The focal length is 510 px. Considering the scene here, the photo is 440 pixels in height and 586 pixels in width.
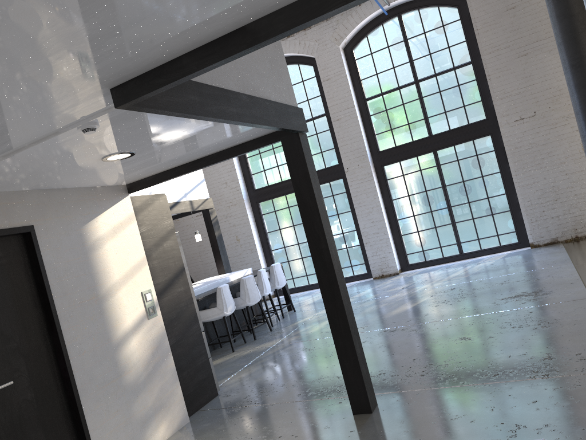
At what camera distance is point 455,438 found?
314cm

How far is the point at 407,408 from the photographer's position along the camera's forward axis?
375 centimetres

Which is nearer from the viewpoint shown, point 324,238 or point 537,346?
point 324,238

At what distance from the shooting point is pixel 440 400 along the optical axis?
3.74m

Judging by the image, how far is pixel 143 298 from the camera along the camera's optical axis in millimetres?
4570

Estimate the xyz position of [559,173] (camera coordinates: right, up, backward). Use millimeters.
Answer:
(4653, 952, -8863)

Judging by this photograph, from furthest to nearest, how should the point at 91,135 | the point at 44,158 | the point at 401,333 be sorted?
the point at 401,333 > the point at 44,158 > the point at 91,135

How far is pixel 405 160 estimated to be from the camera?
1019cm

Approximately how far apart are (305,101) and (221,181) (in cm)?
263

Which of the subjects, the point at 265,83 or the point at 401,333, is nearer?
the point at 265,83

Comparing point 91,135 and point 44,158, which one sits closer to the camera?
point 91,135

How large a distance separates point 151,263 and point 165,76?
124 inches

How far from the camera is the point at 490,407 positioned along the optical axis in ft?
11.2

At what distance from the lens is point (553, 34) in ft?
28.4

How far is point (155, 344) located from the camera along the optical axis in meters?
4.58

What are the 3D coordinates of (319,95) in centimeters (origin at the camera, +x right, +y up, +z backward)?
(56, 282, -1082)

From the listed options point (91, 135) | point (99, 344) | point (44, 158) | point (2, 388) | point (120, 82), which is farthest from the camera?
point (99, 344)

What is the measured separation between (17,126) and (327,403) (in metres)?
3.18

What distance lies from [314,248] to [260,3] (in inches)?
93.4

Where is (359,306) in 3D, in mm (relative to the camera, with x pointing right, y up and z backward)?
(1046, -1248, -8032)

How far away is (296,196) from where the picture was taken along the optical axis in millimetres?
3886

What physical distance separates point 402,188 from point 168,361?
689 centimetres

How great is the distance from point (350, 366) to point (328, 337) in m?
2.73
